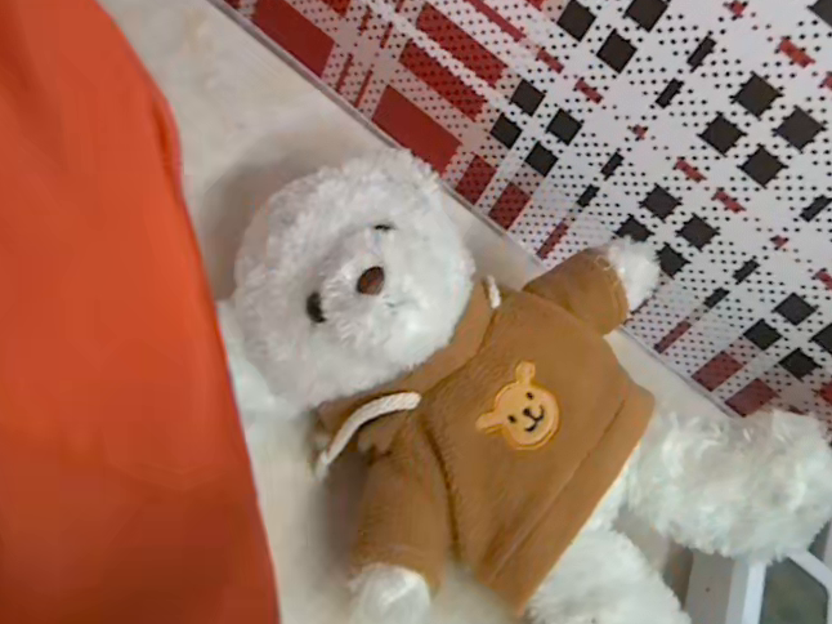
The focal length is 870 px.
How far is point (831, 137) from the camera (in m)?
0.494
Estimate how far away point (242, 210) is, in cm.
50.0
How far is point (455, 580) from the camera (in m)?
0.432
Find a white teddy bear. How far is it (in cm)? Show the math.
Position in the image: (492, 411)
Edges: (413, 616), (641, 245)
Size in pixels = √((641 - 413)² + (616 - 245)²) = 435 px
Actual size ≈ 20.2 cm
Distance from the camera = focal length · actual size / size in pixels = 870 · 20.2 / 435 = 40.4 cm
